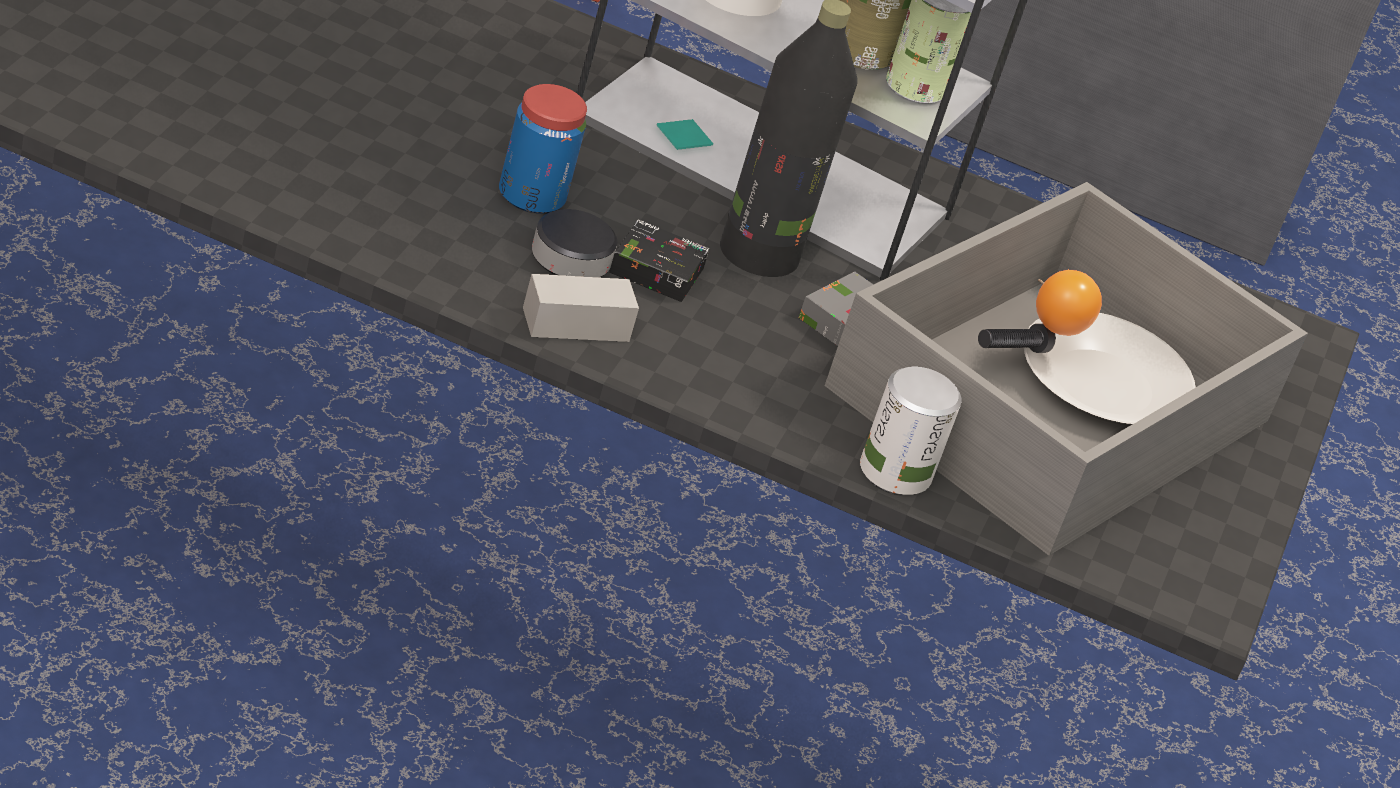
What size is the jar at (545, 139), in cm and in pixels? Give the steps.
Physical size ≈ 13.6 cm
Opposite edges: (528, 211), (559, 86)
Size in the image = sqrt((559 - 528)^2 + (211 - 86)^2) = 129 px
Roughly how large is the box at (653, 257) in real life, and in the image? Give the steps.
Physical size ≈ 8.9 cm
Opposite edges: (620, 244), (698, 276)
Size in the image = sqrt((698 - 620)^2 + (276 - 244)^2) = 84 px
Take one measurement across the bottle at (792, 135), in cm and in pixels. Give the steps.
Physical size ≈ 8.7 cm
Opposite edges: (755, 124), (835, 149)
Size in the image = sqrt((835 - 755)^2 + (149 - 124)^2) = 84 px
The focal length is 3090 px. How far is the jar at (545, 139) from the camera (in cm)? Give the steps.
Depth = focal length * physical size / size in the image = 3090 * 13.6 / 129 = 325.8 cm
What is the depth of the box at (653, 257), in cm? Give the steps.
Depth = focal length * physical size / size in the image = 3090 * 8.9 / 84 = 327.4 cm
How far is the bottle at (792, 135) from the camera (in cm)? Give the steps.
Depth = focal length * physical size / size in the image = 3090 * 8.7 / 84 = 320.0 cm
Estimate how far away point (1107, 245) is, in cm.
334.4
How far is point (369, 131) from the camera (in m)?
3.31
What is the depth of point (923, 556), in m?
4.24
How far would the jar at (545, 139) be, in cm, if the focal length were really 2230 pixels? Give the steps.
Depth = focal length * physical size / size in the image = 2230 * 13.6 / 129 = 235.1 cm
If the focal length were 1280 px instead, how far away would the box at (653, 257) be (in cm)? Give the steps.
Depth = focal length * physical size / size in the image = 1280 * 8.9 / 84 = 135.6 cm
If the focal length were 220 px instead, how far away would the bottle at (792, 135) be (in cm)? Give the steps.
Depth = focal length * physical size / size in the image = 220 * 8.7 / 84 = 22.8 cm
